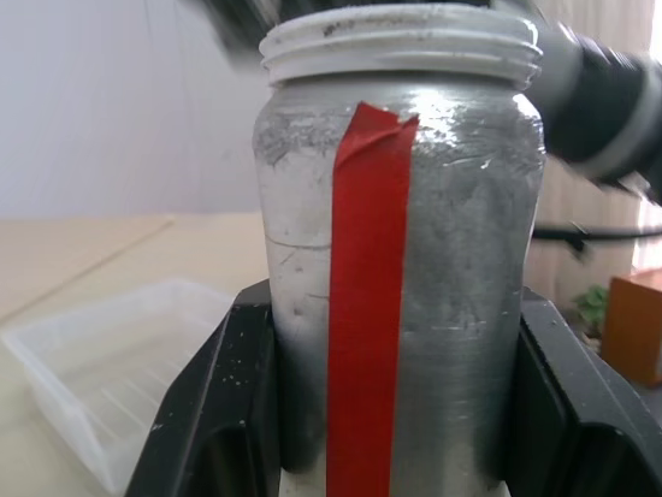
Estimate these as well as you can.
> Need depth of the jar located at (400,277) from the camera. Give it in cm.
Approximately 5.9 centimeters.
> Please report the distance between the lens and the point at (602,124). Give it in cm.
Around 23.1 centimeters.
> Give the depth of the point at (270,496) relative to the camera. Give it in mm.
About 64 millimeters from the camera.
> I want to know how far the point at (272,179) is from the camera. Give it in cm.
Around 6.6 centimeters.
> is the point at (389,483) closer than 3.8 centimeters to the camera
Nope.
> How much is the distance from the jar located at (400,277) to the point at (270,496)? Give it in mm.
Estimated: 36 millimeters.
